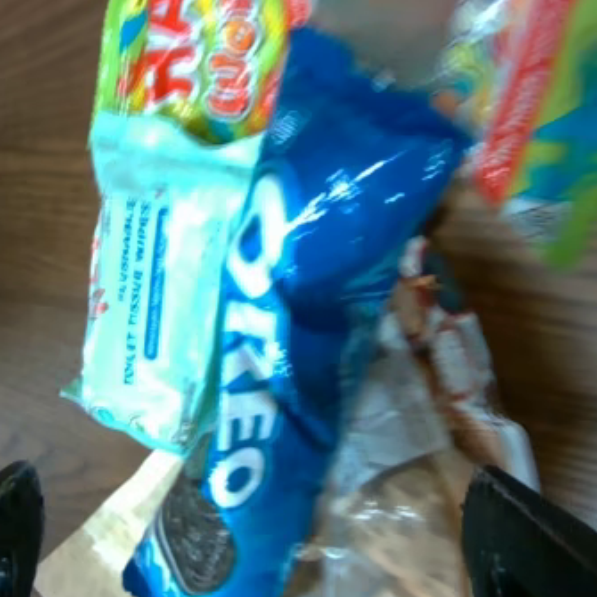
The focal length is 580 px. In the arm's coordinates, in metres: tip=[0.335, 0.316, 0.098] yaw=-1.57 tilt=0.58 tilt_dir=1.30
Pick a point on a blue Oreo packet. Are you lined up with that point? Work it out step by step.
Blue Oreo packet: at (359, 159)
Spot straight below the gripper: (414, 333)
Gap right in the image ≈ -0.006 m
Gap up in the image ≈ 0.051 m
Image right, in the arm's axes = (cos(yaw), sin(yaw)) = (cos(-1.57), sin(-1.57)) = (0.001, -1.000)
Image up, in the arm's axes = (-sin(yaw), cos(yaw)) = (1.000, 0.001)
Move = gap right × image right + gap up × image up = -0.006 × (0.001, -1.000) + 0.051 × (1.000, 0.001) = (0.051, 0.006) m
Target = tip + move = (0.335, 0.316) + (0.051, 0.006) = (0.386, 0.322) m
Length of the move = √(0.051² + 0.006²) = 0.051 m
Lined up (within 0.02 m)? 0.051 ≥ 0.02, so no
